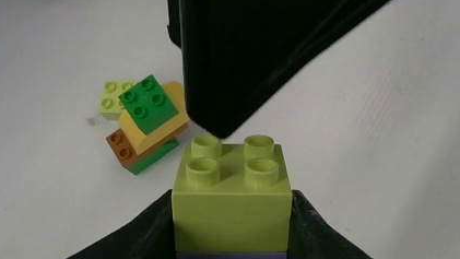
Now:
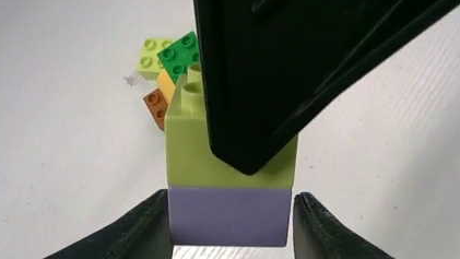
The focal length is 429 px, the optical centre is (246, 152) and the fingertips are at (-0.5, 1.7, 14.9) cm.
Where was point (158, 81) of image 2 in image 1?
[120, 121]
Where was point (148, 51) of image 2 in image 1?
[109, 93]
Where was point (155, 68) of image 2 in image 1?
[117, 109]
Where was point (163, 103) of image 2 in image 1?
[125, 142]
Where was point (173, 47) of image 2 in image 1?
[133, 90]
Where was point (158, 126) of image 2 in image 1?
[122, 164]
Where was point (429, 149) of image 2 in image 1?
[375, 174]
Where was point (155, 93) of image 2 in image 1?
[117, 133]
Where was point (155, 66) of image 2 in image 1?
[117, 107]
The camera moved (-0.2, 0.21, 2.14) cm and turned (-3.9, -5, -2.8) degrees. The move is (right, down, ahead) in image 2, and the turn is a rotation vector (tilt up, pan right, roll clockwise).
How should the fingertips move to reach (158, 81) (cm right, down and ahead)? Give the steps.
In image 1: (120, 121)
Lens distortion: small
With the camera's turn undone = (120, 121) rotated by (3.9, 5, 2.8) degrees = (161, 87)
Shift in y = 87 - 81 = 6 px, too small to triangulate
Depth by eye ≈ 32.9 cm
Right of the camera = (x - centre x) · depth / focal length = (158 - 246) · 32.9 / 429 = -6.7 cm
Down from the camera = (y - centre y) · depth / focal length = (81 - 152) · 32.9 / 429 = -5.4 cm
From the fingertips = (right, down, depth) - fingertips = (-6.7, -5.4, 32.9) - (-0.5, 1.7, 14.9) = (-6.2, -7.1, 18.0) cm
If I closed now, would that point be between the fingertips? no
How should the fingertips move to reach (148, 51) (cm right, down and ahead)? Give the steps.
In image 1: (109, 93)
Lens distortion: small
With the camera's turn undone = (109, 93) rotated by (3.9, 5, 2.8) degrees = (152, 59)
Shift in y = 59 - 51 = 8 px, too small to triangulate
Depth by eye ≈ 36.3 cm
Right of the camera = (x - centre x) · depth / focal length = (148 - 246) · 36.3 / 429 = -8.3 cm
Down from the camera = (y - centre y) · depth / focal length = (51 - 152) · 36.3 / 429 = -8.5 cm
From the fingertips = (right, down, depth) - fingertips = (-8.3, -8.5, 36.3) - (-0.5, 1.7, 14.9) = (-7.8, -10.2, 21.4) cm
If I closed now, would that point be between the fingertips? no
